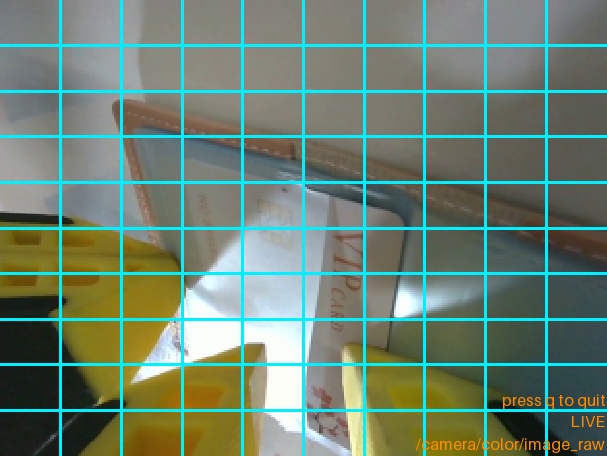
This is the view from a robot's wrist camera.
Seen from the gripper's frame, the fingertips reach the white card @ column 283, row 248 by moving six millimetres to the left, twenty-seven millimetres up and nine millimetres forward.
